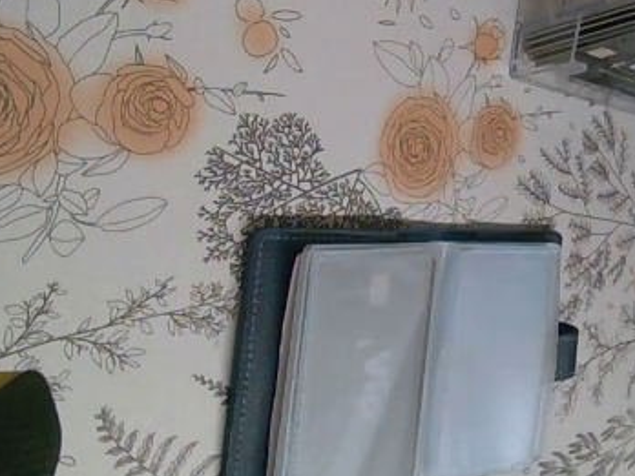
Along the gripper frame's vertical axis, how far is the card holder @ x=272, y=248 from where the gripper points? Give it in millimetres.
Down: 58 mm.
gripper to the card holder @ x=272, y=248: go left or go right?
Left.
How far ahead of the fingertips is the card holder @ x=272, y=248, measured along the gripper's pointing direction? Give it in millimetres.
120 mm.
